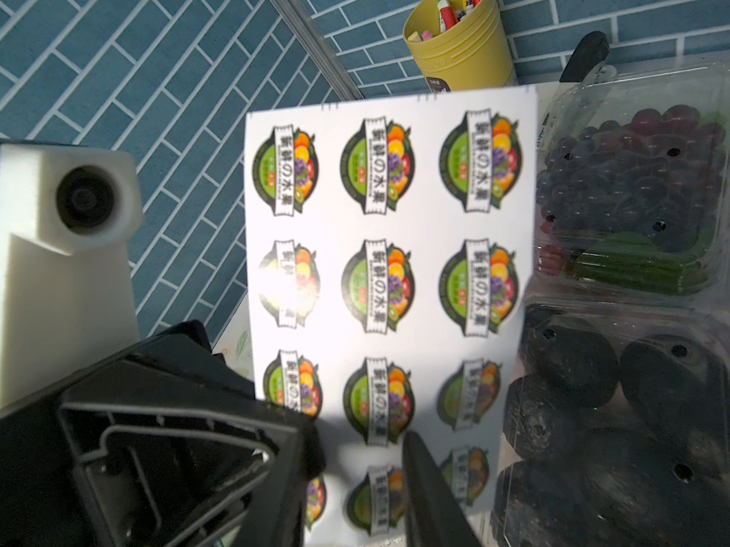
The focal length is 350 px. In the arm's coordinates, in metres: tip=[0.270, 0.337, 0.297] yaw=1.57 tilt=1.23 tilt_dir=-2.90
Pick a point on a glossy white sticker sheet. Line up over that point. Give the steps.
Glossy white sticker sheet: pixel (386, 274)
Spot straight below the gripper: (524, 512)
Offset right in the image: about 0.027 m (as if seen from straight overhead; perspective puts the point's pixel left of the landing spot)
Offset up in the image: about 0.029 m
Image right, in the arm's axes = (cos(yaw), sin(yaw)) = (cos(1.57), sin(1.57)) = (0.001, 1.000)
Image up, in the arm's axes = (-sin(yaw), cos(yaw)) = (-1.000, 0.001)
Move = offset right * image right + offset up * image up = 0.027 * (0.001, 1.000) + 0.029 * (-1.000, 0.001) = (-0.029, 0.027) m
Goal = tip + move = (0.270, 0.337) + (-0.029, 0.027) = (0.241, 0.364) m
Length of the move = sqrt((-0.029)^2 + 0.027^2) = 0.040 m
Lined up already (within 0.02 m)? 0.040 >= 0.02, so no
